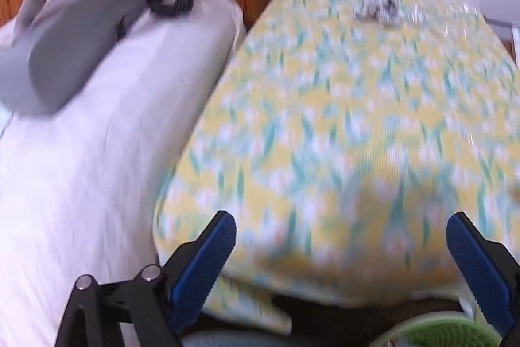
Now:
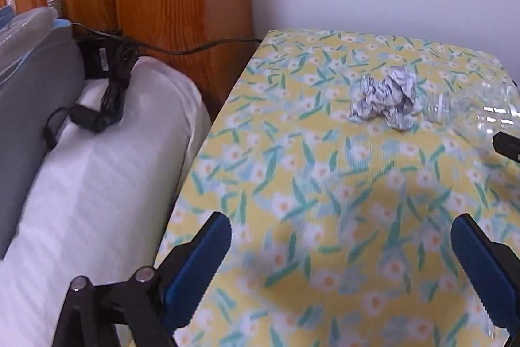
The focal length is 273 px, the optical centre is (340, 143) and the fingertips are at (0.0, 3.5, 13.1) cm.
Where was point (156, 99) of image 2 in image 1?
[214, 7]
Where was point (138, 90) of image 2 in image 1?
out of view
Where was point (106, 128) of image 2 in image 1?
[179, 16]
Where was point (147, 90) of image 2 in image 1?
[207, 1]
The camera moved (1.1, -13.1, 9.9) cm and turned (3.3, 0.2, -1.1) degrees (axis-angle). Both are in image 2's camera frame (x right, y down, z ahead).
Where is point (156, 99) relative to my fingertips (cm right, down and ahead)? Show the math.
In image 1: (214, 7)
Lens distortion: too large to triangulate
Estimated depth ≈ 22.8 cm
Right of the camera ≈ -18.6 cm
Down from the camera ≈ -4.4 cm
From the fingertips = (right, down, depth) - fingertips = (-18.6, -4.4, 22.8) - (0.0, 3.5, 13.1) = (-18.6, -7.9, 9.7) cm
Between the fingers? no
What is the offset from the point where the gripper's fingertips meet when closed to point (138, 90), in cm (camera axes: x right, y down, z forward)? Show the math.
In image 1: out of view, so can't triangulate
Estimated depth ≈ 21.5 cm
Right of the camera ≈ -20.3 cm
Down from the camera ≈ -5.3 cm
From the fingertips = (right, down, depth) - fingertips = (-20.3, -5.3, 21.5) - (0.0, 3.5, 13.1) = (-20.3, -8.8, 8.4) cm
Between the fingers? no
